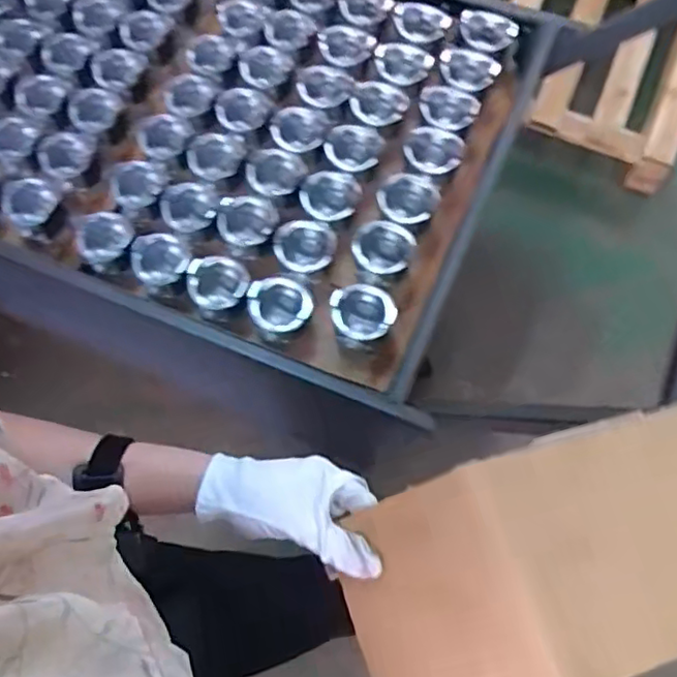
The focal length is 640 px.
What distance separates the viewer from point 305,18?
1.142m

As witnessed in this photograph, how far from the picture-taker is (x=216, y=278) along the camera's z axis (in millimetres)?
947

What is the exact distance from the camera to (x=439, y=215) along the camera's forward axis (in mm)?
1074

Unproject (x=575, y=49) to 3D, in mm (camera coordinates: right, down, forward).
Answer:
(382, -467, 1104)

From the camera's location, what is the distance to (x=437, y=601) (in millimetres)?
406

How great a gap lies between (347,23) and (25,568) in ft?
3.538

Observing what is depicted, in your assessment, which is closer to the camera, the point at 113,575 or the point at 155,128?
the point at 113,575

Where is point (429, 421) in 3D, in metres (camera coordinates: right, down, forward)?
(0.117, 0.108, 0.840)

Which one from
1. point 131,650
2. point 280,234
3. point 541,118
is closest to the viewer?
point 131,650

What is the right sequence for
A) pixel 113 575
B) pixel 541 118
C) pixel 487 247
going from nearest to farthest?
pixel 113 575 → pixel 541 118 → pixel 487 247

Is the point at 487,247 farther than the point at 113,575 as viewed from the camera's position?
Yes

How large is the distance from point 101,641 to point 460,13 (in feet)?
3.658

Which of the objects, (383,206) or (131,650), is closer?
(131,650)

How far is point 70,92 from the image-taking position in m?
1.035

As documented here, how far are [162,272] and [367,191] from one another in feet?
1.076

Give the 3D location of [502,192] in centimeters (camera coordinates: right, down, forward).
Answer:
(46.5, -41.1, 189.5)

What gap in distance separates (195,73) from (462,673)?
3.224ft

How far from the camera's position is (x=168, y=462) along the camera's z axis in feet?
1.528

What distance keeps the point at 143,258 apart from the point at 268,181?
227 mm

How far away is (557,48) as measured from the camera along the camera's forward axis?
1107mm

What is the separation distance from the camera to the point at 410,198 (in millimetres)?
1004

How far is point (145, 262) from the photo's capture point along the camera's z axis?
956 mm

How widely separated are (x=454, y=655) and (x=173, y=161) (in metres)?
0.855
